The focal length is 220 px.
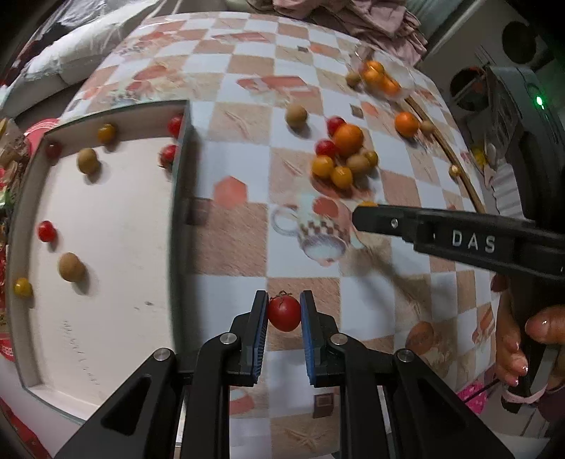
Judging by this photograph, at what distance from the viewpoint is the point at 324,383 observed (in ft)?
0.209

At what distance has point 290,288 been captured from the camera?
17.9 centimetres

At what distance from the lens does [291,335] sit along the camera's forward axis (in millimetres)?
169

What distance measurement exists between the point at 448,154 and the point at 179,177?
0.423m

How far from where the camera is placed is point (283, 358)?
0.533ft

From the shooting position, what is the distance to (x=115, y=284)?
136 millimetres

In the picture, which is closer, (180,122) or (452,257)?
(452,257)

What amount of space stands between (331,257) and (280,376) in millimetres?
114

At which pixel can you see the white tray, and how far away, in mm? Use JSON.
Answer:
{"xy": [105, 268], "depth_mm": 136}

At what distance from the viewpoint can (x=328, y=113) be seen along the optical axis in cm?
23.9

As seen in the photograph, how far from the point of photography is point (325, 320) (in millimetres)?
93

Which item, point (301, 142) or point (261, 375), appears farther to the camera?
point (301, 142)

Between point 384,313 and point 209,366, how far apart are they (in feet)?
0.610

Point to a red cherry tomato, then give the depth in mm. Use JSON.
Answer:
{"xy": [283, 314], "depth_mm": 111}

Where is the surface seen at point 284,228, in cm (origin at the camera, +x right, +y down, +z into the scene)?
(0.0, -1.1, 18.9)

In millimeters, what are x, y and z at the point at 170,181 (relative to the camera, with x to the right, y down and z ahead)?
(-102, -53, 170)

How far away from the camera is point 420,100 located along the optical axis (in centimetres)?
33.1

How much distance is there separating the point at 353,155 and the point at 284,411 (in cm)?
25.5

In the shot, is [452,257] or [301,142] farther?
[301,142]
